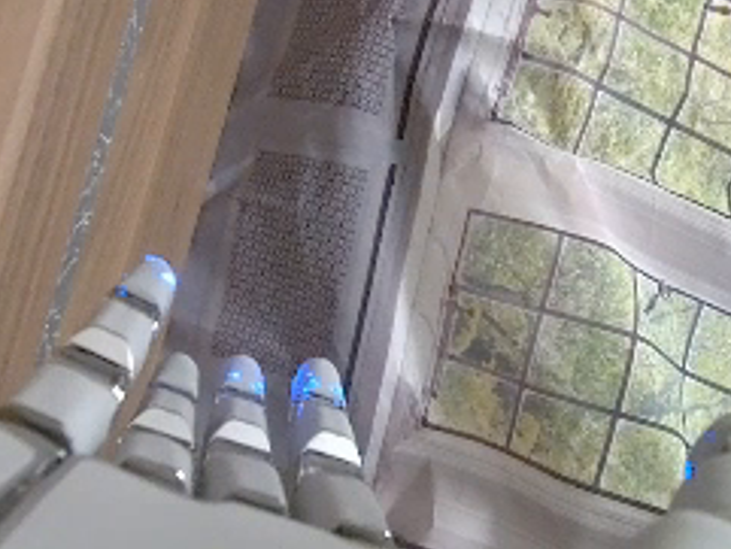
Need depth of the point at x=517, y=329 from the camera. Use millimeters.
515 mm.

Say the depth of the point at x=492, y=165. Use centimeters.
52.6 cm.

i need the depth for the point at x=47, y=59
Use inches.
9.2 in.

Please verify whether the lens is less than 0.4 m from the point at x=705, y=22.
No.

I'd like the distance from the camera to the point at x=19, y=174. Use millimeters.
230 mm.

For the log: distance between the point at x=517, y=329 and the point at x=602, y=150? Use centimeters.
14.4 cm.

